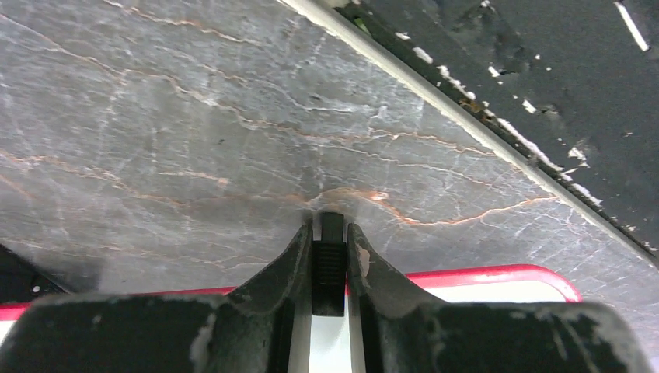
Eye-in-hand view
<question>Need the closer of the small black clip seen at column 329, row 268 and the spot at column 470, row 263 to the camera.
A: the spot at column 470, row 263
B: the small black clip seen at column 329, row 268</question>
<answer>B</answer>
<question>How far does the small black clip seen at column 329, row 268 sit from the spot at column 470, row 263? Roughly is fine.</question>
<answer>4 inches</answer>
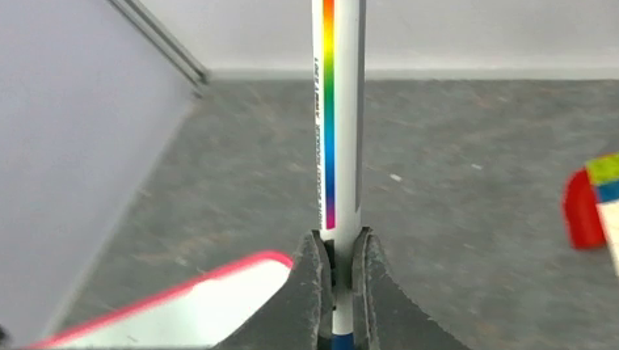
<question>Need the closer of the marker seen at column 339, row 102 and the spot at column 125, row 286 to the camera.
A: the marker seen at column 339, row 102
B: the spot at column 125, row 286</question>
<answer>A</answer>
<question>How far does the whiteboard seen at column 180, row 312 sit from the marker seen at column 339, row 102?
A: 14 inches
B: 24 inches
C: 41 inches
D: 69 inches</question>
<answer>A</answer>
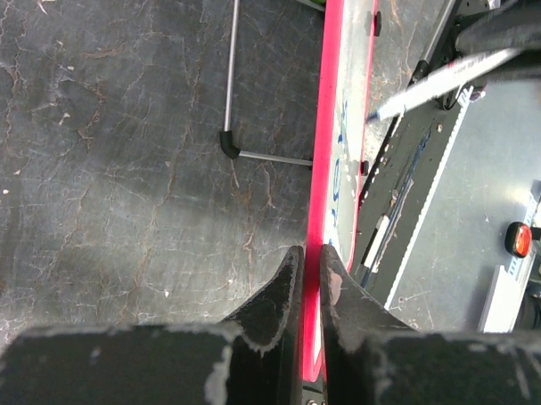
<question>Need the closer of the spot at column 146, row 42 and the whiteboard seen at column 327, row 125 to the camera.
A: the spot at column 146, row 42
B: the whiteboard seen at column 327, row 125</question>
<answer>B</answer>
<question>How far does the whiteboard seen at column 327, row 125 sit from the spot at column 188, row 254?
A: 4 inches
B: 18 inches
C: 38 inches
D: 9 inches</question>
<answer>D</answer>
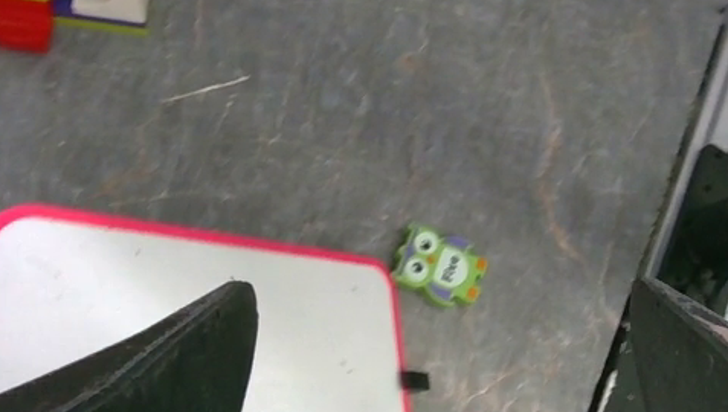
<question>Need the closer of the spot at column 319, row 325 and the spot at column 263, row 174 to the camera.
A: the spot at column 263, row 174
B: the spot at column 319, row 325</question>
<answer>B</answer>
<question>How far does the spot at column 722, row 249 sit from the whiteboard seen at column 295, row 377?
A: 29 inches
B: 15 inches</question>
<answer>B</answer>
